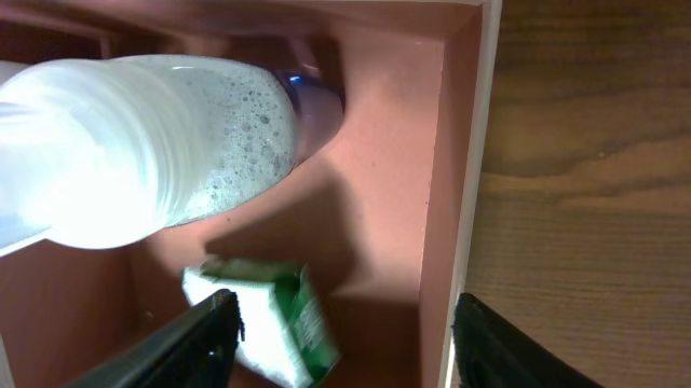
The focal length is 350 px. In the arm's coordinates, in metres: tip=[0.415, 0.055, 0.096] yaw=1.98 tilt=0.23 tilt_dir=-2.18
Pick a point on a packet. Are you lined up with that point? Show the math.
Packet: pixel (274, 322)
Spot straight below the gripper: (365, 211)
Error right in the picture ~ -0.043 m
Error up in the picture ~ -0.052 m
Picture right, in the arm's axes = (cos(yaw), sin(yaw)) = (cos(1.98), sin(1.98)) = (-0.398, 0.917)
Picture up, in the arm's axes = (-sin(yaw), cos(yaw)) = (-0.917, -0.398)
Move = error right * picture right + error up * picture up = -0.043 * (-0.398, 0.917) + (-0.052) * (-0.917, -0.398) = (0.065, -0.019) m
New position = tip + move = (0.415, 0.055) + (0.065, -0.019) = (0.480, 0.036) m
Length of the move = sqrt(0.065**2 + (-0.019)**2) = 0.068 m
Lined up (within 0.02 m)? 0.068 >= 0.02, so no
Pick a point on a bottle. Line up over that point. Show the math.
Bottle: pixel (141, 140)
Spot straight below the gripper: (365, 211)
Error right in the picture ~ -0.039 m
Error up in the picture ~ 0.049 m
Picture right, in the arm's axes = (cos(yaw), sin(yaw)) = (cos(1.98), sin(1.98)) = (-0.398, 0.917)
Picture up, in the arm's axes = (-sin(yaw), cos(yaw)) = (-0.917, -0.398)
Move = error right * picture right + error up * picture up = -0.039 * (-0.398, 0.917) + 0.049 * (-0.917, -0.398) = (-0.029, -0.055) m
New position = tip + move = (0.415, 0.055) + (-0.029, -0.055) = (0.386, 0.000) m
Length of the move = sqrt((-0.029)**2 + (-0.055)**2) = 0.062 m
Lined up before moving (within 0.02 m)? 0.062 >= 0.02, so no
